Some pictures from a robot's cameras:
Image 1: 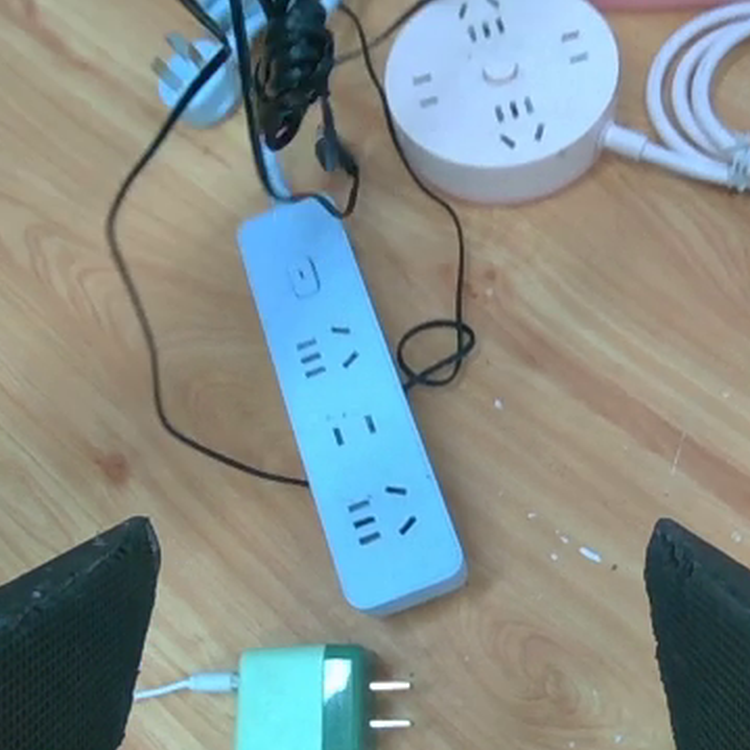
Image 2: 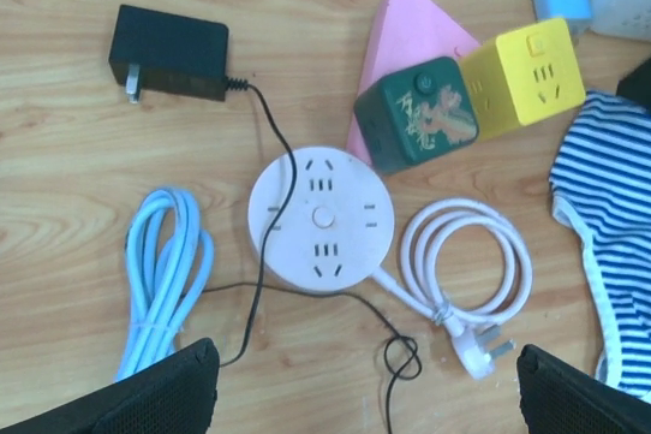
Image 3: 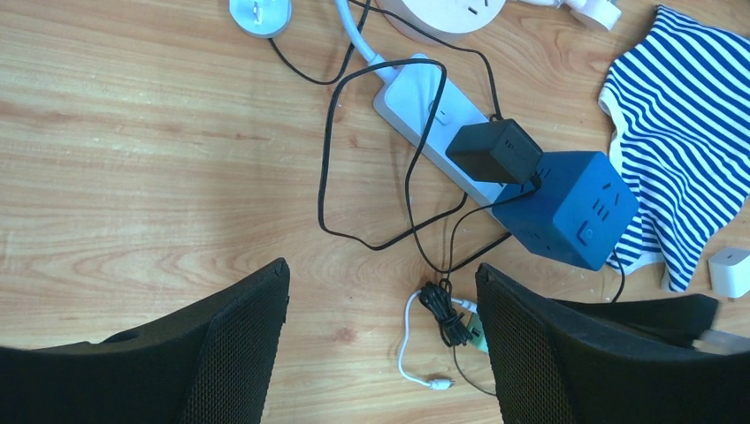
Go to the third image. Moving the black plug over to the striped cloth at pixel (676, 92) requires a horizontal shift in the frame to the right.
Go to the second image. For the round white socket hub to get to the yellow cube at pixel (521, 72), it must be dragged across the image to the right.
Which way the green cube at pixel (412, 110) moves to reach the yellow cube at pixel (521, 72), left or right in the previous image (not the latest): right.
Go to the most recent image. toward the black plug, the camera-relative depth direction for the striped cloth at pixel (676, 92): closer
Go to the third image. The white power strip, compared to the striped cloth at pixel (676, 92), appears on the left side in the image.
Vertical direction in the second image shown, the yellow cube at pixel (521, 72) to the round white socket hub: down.
